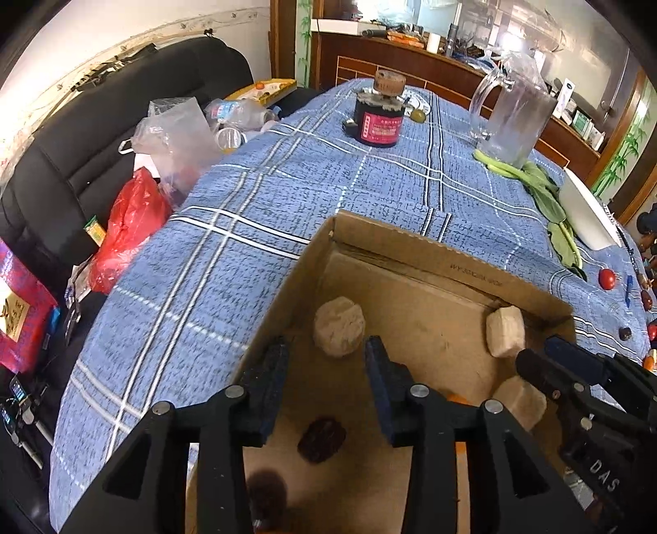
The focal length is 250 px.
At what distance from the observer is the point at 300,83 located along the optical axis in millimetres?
1051

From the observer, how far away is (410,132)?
11.41 inches

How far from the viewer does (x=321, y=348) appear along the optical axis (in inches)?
5.11

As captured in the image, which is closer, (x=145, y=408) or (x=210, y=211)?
(x=145, y=408)

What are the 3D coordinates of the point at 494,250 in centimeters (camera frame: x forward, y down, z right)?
(18.1, -2.2, 14.3)

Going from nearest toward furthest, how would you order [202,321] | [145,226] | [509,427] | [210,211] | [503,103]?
[509,427] → [202,321] → [210,211] → [503,103] → [145,226]

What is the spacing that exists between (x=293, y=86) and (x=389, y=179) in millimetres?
938

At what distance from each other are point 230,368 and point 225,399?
2.70 inches

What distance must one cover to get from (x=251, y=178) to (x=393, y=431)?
8.18 inches

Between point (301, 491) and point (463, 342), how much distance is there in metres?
0.14

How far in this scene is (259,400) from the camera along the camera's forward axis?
7.6 centimetres

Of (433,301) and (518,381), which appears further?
(433,301)

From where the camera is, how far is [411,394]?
0.242 feet

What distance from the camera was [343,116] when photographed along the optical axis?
0.28 metres

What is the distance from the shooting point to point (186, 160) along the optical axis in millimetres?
468

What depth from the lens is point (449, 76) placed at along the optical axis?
1.843ft

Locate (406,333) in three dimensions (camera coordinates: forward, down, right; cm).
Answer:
(15.0, 3.6, 4.9)

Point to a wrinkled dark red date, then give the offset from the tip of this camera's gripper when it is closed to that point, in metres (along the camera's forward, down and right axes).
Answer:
(321, 440), offset (-0.029, 0.043, -0.002)
